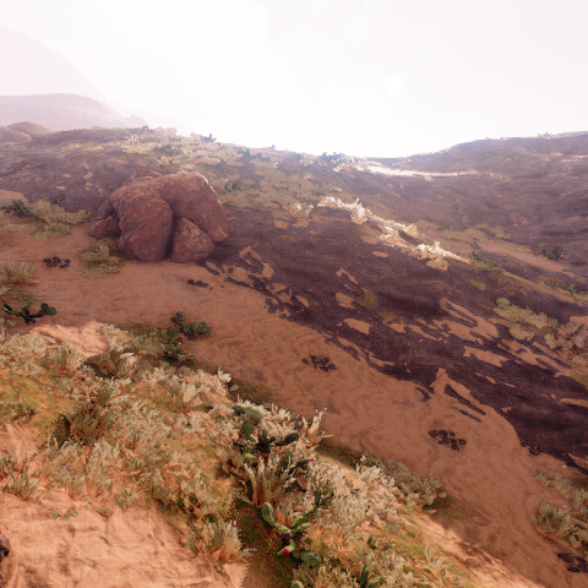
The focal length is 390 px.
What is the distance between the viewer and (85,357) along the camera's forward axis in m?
5.59

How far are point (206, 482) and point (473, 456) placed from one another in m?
4.95

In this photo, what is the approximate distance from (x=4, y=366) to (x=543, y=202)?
25719 mm

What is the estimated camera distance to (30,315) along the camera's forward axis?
590 centimetres

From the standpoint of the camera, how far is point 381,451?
20.0 feet

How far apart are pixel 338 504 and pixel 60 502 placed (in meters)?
2.77

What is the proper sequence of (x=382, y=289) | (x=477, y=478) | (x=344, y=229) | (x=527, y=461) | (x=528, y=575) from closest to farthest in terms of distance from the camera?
1. (x=528, y=575)
2. (x=477, y=478)
3. (x=527, y=461)
4. (x=382, y=289)
5. (x=344, y=229)

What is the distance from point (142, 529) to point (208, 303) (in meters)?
6.74

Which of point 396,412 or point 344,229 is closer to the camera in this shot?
point 396,412

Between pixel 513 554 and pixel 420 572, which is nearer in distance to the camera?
pixel 420 572

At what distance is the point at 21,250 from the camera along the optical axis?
9.55 m

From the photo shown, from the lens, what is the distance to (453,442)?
7.04m

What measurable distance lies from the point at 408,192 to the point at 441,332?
53.4 ft

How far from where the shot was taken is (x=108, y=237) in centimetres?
1170

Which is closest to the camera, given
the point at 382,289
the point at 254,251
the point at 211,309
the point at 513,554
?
the point at 513,554

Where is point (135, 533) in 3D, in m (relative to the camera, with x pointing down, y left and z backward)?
(1.94, 1.29, -2.99)

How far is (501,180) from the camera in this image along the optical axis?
1020 inches

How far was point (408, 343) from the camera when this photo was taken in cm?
972

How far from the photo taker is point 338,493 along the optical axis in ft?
15.1

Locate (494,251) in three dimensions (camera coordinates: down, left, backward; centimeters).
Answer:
(-164, -789, -1642)

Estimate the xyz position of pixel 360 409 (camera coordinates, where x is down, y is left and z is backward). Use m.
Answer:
(2.12, -1.19, -7.17)

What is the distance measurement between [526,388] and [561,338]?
2.48 metres
